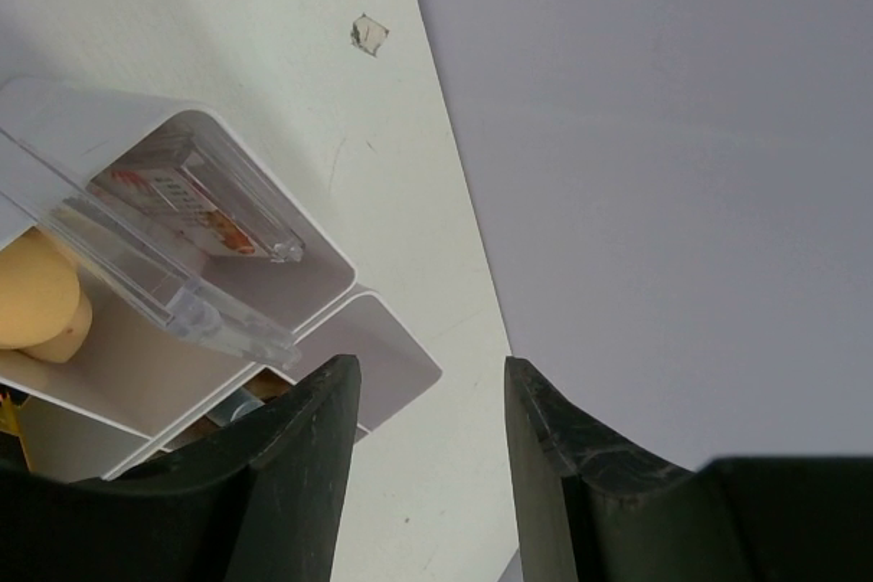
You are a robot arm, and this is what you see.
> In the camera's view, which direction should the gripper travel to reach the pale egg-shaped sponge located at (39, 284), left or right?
left
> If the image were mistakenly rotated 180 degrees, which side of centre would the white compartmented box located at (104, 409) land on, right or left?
right
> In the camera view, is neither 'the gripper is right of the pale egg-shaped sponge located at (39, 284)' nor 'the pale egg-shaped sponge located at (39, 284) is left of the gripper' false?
yes
